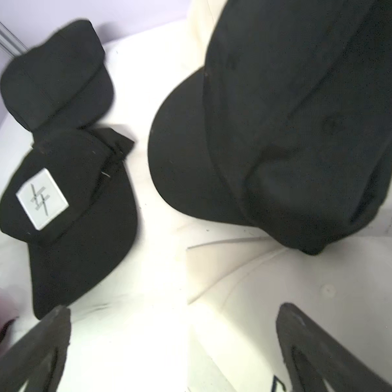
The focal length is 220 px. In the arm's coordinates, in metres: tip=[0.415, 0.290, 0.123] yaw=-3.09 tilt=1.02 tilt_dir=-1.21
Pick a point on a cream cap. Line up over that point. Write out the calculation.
Cream cap: at (337, 306)
Spot straight below the gripper: (219, 317)
Gap right in the image: about 0.067 m
Gap up in the image: about 0.005 m
Image right, in the arm's axes = (cos(yaw), sin(yaw)) = (cos(-3.09), sin(-3.09)) = (-0.999, -0.052)
Image up, in the arm's axes = (-sin(yaw), cos(yaw)) = (0.052, -0.999)
Move = gap right * image right + gap up * image up = 0.067 * (-0.999, -0.052) + 0.005 * (0.052, -0.999) = (-0.067, -0.008) m
Goal = tip + move = (0.415, 0.290) + (-0.067, -0.008) = (0.348, 0.282) m
Distance to move = sqrt((-0.067)^2 + (-0.008)^2) = 0.067 m
Lined up before the move (within 0.02 m)? 0.067 >= 0.02, so no
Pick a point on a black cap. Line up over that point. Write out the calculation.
Black cap: at (285, 135)
Spot straight below the gripper: (219, 317)
Gap right in the image: about 0.060 m
Gap up in the image: about 0.071 m
Image right, in the arm's axes = (cos(yaw), sin(yaw)) = (cos(-3.09), sin(-3.09)) = (-0.999, -0.052)
Image up, in the arm's axes = (-sin(yaw), cos(yaw)) = (0.052, -0.999)
Move = gap right * image right + gap up * image up = 0.060 * (-0.999, -0.052) + 0.071 * (0.052, -0.999) = (-0.056, -0.074) m
Goal = tip + move = (0.415, 0.290) + (-0.056, -0.074) = (0.359, 0.216) m
Distance to move = sqrt((-0.056)^2 + (-0.074)^2) = 0.093 m
Lined up before the move (within 0.02 m)? 0.093 >= 0.02, so no
